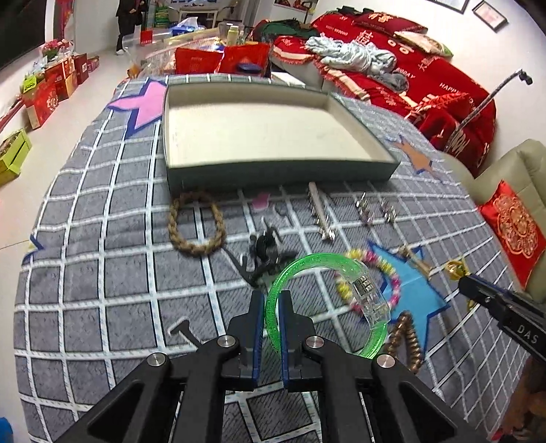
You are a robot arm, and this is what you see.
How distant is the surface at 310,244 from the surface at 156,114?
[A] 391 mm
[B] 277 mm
B
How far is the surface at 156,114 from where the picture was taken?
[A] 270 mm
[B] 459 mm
A
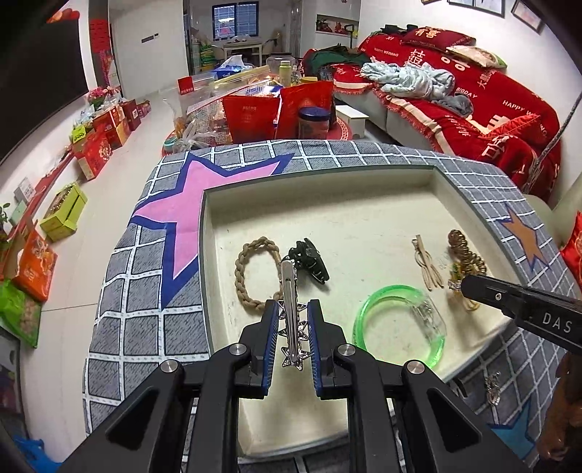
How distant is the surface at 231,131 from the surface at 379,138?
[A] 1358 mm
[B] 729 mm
A
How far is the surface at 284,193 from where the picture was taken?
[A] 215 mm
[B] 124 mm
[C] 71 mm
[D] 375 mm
A
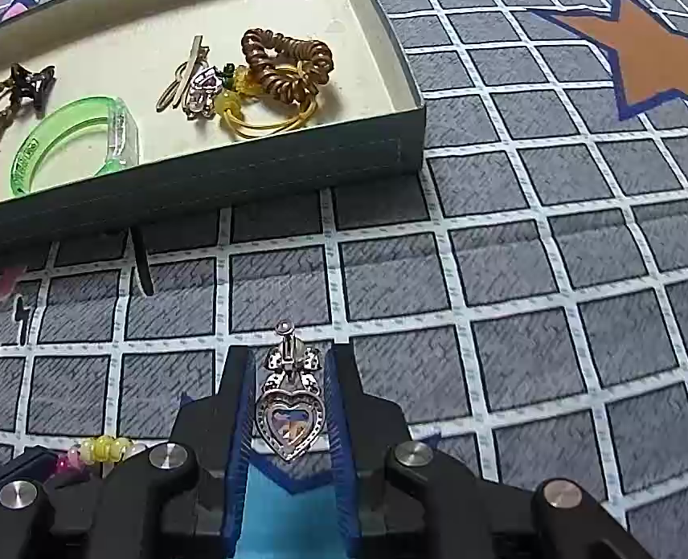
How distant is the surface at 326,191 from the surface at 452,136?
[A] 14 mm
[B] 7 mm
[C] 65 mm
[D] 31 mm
C
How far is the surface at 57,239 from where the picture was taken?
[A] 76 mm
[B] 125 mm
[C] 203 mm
C
